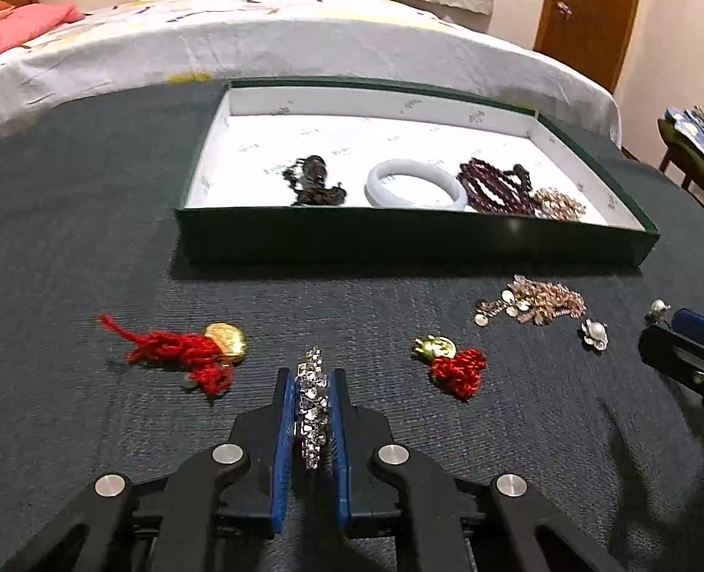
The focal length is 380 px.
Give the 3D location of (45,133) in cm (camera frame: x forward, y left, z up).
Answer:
(29.1, 33.1, 17.1)

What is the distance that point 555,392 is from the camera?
0.519ft

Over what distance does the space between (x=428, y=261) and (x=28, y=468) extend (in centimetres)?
21.7

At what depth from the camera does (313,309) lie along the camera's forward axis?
0.175m

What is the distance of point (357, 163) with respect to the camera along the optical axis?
27.5 centimetres

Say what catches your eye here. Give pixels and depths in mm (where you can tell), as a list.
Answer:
- white bangle [415, 184]
- bench [4, 260]: 165 mm
- garnet bead string [494, 187]
- green tray [411, 245]: 193 mm
- rhinestone bracelet [314, 408]

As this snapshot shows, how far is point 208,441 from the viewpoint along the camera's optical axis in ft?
0.408

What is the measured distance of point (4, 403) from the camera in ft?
0.361

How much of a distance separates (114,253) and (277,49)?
457 mm

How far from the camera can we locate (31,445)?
0.337ft

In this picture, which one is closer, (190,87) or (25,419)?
(25,419)

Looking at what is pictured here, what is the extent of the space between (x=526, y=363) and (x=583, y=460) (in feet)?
0.185

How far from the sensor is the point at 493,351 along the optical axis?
172 mm

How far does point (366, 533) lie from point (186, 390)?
103 mm

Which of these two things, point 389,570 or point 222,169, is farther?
point 222,169

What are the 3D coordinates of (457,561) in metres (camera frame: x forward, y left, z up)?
(0.046, -0.018, -0.042)

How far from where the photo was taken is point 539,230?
0.198 metres
